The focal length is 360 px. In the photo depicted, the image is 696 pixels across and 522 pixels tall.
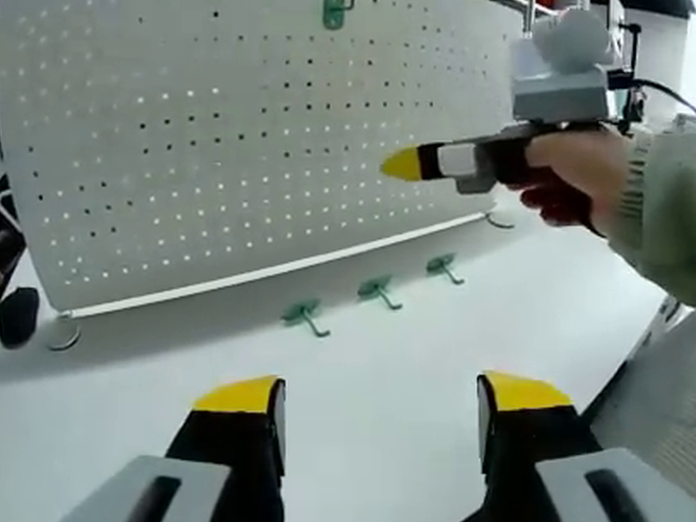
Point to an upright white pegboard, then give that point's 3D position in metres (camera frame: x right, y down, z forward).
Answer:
(200, 117), at (-0.149, -0.137, 0.318)

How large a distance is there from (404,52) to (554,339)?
384mm

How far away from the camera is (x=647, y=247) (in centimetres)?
14.9

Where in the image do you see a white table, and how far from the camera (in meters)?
(389, 391), 0.310 meters

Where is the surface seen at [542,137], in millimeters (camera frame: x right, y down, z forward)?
(120, -73, 191)

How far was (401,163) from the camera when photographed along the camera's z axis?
26.3cm

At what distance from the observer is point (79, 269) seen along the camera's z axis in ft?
1.065

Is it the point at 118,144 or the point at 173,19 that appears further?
the point at 118,144

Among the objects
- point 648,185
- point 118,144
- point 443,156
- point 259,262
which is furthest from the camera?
point 259,262

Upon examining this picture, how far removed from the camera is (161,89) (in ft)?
0.932

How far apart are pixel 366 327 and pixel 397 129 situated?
0.249 metres

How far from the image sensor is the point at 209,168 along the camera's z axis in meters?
0.350

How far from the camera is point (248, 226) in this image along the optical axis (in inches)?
16.04

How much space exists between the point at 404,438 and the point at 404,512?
2.63 inches

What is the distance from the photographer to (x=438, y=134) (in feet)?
1.559

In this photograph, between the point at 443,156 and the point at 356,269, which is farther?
the point at 356,269

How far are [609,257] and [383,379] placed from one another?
0.453 m

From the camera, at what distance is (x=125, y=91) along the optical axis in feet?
0.876

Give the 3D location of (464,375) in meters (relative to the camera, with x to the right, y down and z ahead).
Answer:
(0.108, 0.112, 0.322)
